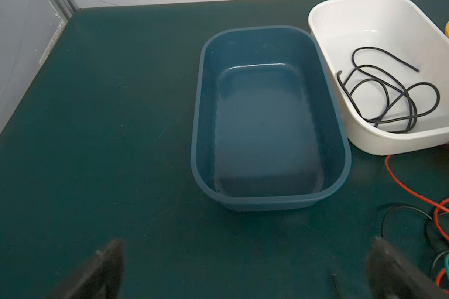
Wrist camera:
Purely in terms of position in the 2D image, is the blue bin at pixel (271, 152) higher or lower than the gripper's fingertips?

The blue bin at pixel (271, 152) is higher in the 2D image.

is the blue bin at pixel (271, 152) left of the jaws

No.

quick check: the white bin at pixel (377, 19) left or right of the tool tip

Hmm, right.

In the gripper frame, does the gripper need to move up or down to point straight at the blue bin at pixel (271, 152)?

Move down.

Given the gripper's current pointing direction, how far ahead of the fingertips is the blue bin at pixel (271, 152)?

Looks like 206 mm.

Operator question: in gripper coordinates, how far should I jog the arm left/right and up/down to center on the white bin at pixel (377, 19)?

You'd move 234 mm right and 33 mm up.

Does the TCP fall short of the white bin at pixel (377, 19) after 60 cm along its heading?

No.

